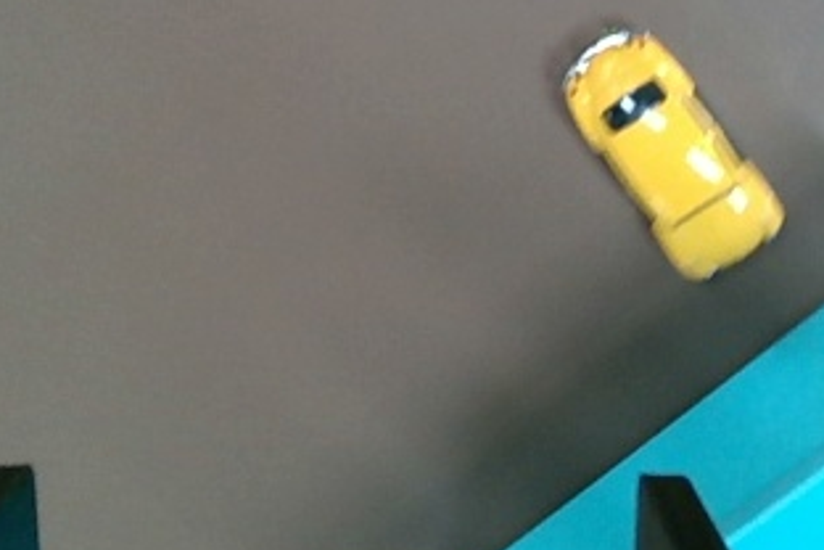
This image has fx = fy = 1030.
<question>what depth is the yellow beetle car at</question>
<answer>Roughly 39.9 centimetres.</answer>
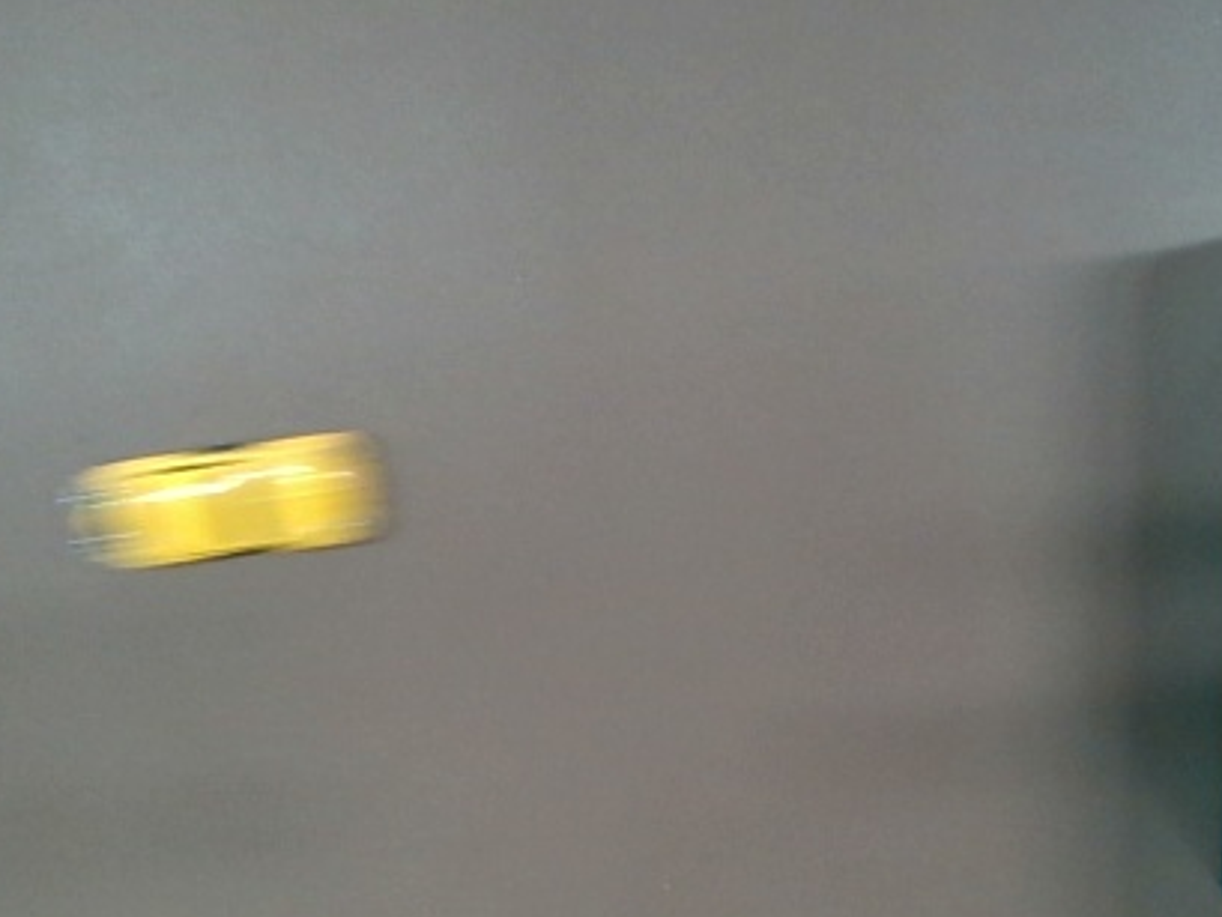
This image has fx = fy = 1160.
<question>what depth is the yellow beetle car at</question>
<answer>Roughly 49.3 centimetres.</answer>
